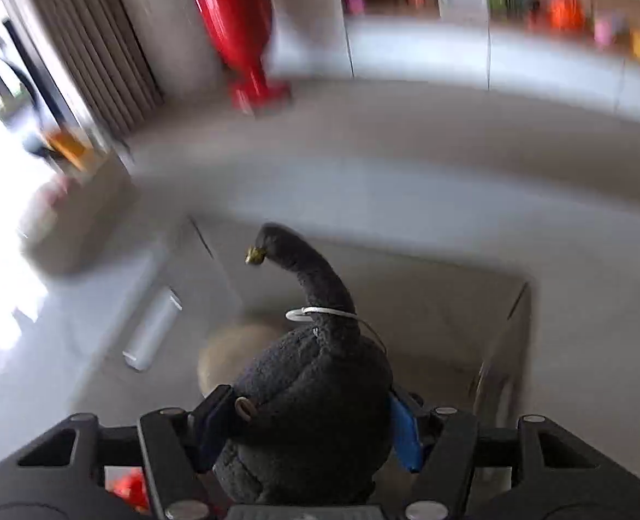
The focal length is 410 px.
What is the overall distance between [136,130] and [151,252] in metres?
1.38

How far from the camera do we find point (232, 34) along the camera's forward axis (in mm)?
1273

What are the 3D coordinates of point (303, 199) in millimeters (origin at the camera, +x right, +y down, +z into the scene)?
(-23, -89, 595)

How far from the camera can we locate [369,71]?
1616 millimetres

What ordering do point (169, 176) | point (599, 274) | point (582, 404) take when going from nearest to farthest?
point (582, 404)
point (599, 274)
point (169, 176)

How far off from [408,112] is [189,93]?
1.03 m

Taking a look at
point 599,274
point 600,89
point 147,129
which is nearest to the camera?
point 599,274

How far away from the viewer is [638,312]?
402 millimetres

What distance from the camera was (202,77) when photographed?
1.75 m

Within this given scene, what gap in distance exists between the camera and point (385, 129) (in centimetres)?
136.6

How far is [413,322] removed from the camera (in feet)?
1.47

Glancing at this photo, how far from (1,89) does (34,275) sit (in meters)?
1.67

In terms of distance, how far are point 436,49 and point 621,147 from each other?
2.673 ft

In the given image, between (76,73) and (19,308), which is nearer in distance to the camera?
(19,308)

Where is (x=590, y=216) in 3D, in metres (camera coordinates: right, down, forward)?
(0.395, -0.074, 0.505)

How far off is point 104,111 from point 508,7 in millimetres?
1728

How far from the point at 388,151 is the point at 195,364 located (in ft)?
3.40

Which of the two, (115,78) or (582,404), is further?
(115,78)

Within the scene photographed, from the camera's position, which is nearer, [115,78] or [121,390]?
[121,390]

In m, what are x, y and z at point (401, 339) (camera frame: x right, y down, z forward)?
(0.089, 0.085, 0.435)

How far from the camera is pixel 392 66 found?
156.6 cm

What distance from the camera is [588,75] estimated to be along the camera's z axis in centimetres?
125.4

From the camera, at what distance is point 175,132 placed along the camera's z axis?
1577 millimetres
